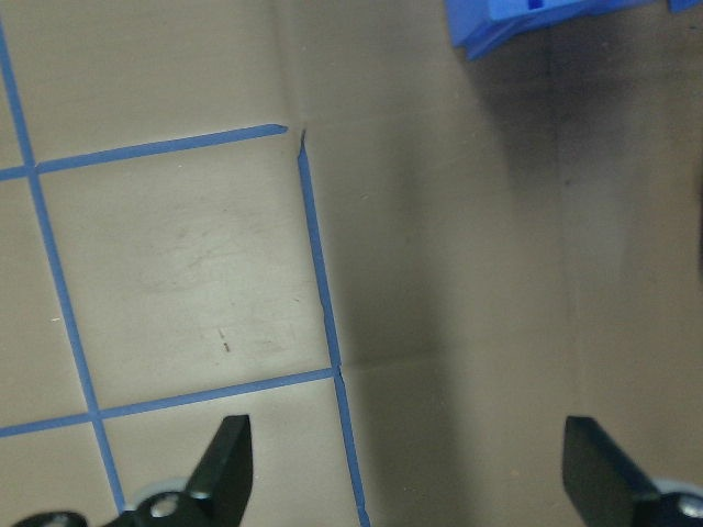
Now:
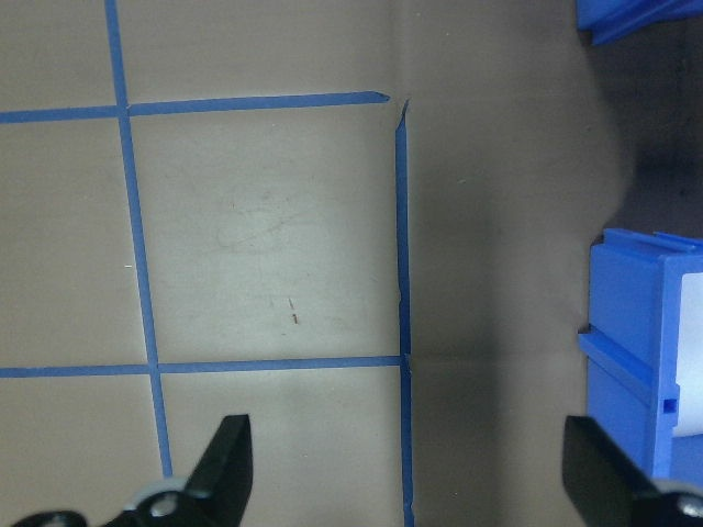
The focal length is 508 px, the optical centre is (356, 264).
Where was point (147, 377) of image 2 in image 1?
[90, 424]
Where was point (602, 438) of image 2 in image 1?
on the gripper
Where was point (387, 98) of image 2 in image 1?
[285, 128]
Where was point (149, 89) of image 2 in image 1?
[54, 146]
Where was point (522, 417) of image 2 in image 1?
[455, 410]
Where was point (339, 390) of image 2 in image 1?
[280, 409]
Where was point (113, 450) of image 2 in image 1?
[65, 501]
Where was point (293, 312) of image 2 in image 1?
[224, 341]
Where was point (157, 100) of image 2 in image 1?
[63, 155]
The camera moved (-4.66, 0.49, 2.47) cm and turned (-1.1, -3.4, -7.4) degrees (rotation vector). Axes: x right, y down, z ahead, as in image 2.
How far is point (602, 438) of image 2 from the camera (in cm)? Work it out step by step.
Same point in image 1: it moves with the camera, so can't triangulate
Estimated depth ≈ 12.4 cm
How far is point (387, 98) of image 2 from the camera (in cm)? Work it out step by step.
Same point in image 1: (285, 128)
Lens distortion: small
Corrected for the turn = (285, 128) rotated by (1.1, 3.4, 7.4) degrees = (334, 112)
Parallax in x = 334 − 387 = -53 px
Pixels from centre = 334 − 356 = -22 px
Depth = (focal length × move right − pixels from centre × move ahead) / parallax = (508 × (-4.66) − (-22) × 2.47) / (-53) = (-2367.28 − (-54.34)) / (-53) = -2312.94 / (-53) = 43.6 cm
